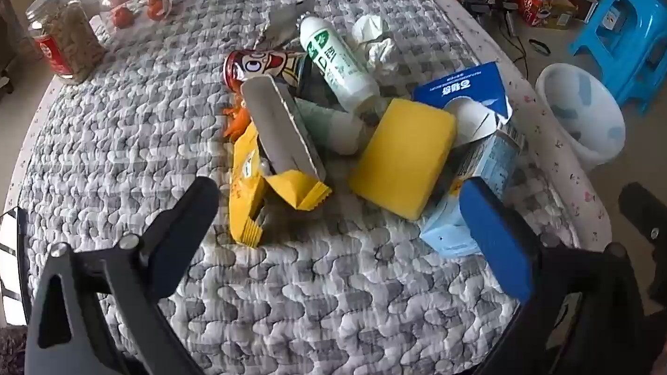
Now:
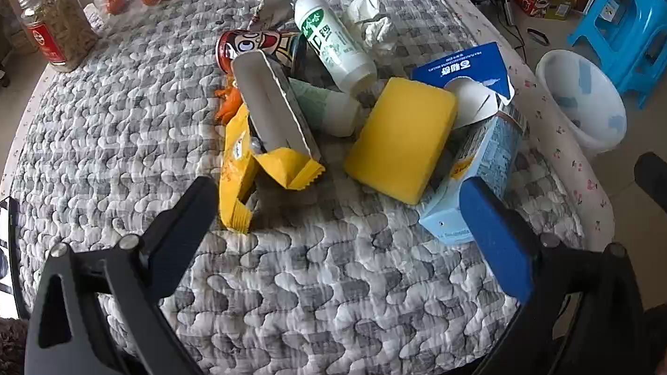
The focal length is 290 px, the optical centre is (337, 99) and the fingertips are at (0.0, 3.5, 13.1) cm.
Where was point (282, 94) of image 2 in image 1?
[289, 117]
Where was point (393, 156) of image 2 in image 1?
[395, 174]
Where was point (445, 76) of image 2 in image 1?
[446, 95]
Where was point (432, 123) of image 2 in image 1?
[433, 142]
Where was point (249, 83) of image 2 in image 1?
[257, 105]
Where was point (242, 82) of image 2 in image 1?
[251, 103]
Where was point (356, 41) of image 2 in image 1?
[360, 61]
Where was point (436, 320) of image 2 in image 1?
[435, 329]
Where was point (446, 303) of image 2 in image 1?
[445, 313]
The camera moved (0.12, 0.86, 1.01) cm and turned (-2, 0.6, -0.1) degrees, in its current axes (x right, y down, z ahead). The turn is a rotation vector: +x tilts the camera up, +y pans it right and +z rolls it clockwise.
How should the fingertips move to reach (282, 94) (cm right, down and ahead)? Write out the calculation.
In image 1: (289, 117)
Lens distortion: small
Without the rotation = (289, 117) rotated by (2, -0.6, 0.1) degrees = (286, 107)
Disparity in y = 107 - 94 = 13 px
Pixels from centre = 107 - 99 = 8 px
Depth = (focal length × move down - pixels from centre × move ahead) / disparity = (290 × 0.86 - 8 × 1.01) / 13 = (249.4 - 8.08) / 13 = 241.32 / 13 = 18.6 cm
Right of the camera = (x - centre x) × depth / focal length = (282 - 337) × 18.6 / 290 = -3.5 cm
Down from the camera = (y - centre y) × depth / focal length = (94 - 99) × 18.6 / 290 = -0.3 cm
Offset = (right, down, depth) - fingertips = (-3.5, -0.3, 18.6) - (0.0, 3.5, 13.1) = (-3.5, -3.8, 5.5) cm
Would closing now pinch that exact spot? no
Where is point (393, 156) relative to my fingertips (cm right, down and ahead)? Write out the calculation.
In image 1: (395, 174)
Lens distortion: small
Without the rotation = (395, 174) rotated by (2, -0.6, 0.1) degrees = (391, 163)
Disparity in y = 163 - 156 = 7 px, too small to triangulate
Depth by eye ≈ 19.8 cm
Right of the camera = (x - centre x) × depth / focal length = (393 - 337) × 19.8 / 290 = 3.8 cm
Down from the camera = (y - centre y) × depth / focal length = (156 - 99) × 19.8 / 290 = 3.9 cm
Offset = (right, down, depth) - fingertips = (3.8, 3.9, 19.8) - (0.0, 3.5, 13.1) = (3.8, 0.4, 6.7) cm
Would closing now pinch that exact spot? no
